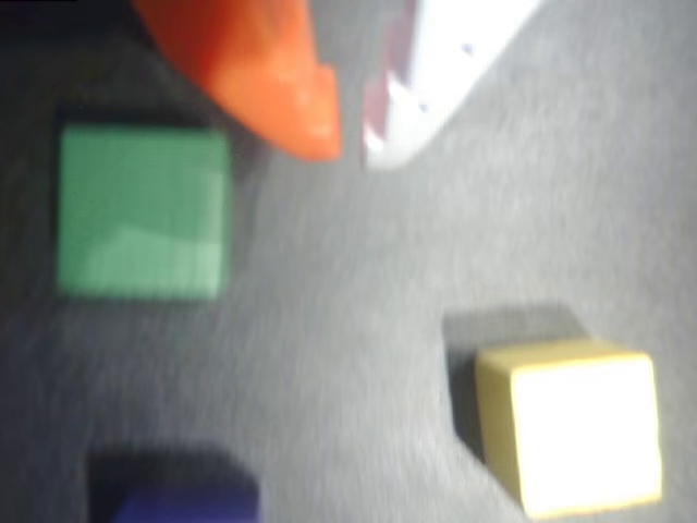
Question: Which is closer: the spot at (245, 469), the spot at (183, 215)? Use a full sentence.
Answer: Of the spot at (245, 469) and the spot at (183, 215), the shallower in depth is the spot at (183, 215).

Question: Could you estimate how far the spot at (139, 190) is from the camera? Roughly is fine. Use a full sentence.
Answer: From where the picture was taken, the spot at (139, 190) is about 133 millimetres away.

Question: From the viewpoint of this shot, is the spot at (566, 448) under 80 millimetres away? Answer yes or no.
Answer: No

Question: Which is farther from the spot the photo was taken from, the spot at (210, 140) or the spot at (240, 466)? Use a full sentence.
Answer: Given the spot at (210, 140) and the spot at (240, 466), the farther one from the lens is the spot at (240, 466).

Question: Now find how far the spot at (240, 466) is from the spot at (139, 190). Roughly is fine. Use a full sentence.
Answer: Taking depth into account, the spot at (139, 190) and the spot at (240, 466) are 69 millimetres apart.

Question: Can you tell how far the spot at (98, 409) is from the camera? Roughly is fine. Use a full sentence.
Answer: The distance from the camera to the spot at (98, 409) is 161 millimetres.

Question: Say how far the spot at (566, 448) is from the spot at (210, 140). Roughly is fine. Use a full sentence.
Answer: In the real scene, the spot at (566, 448) and the spot at (210, 140) are separated by 92 millimetres, point to point.

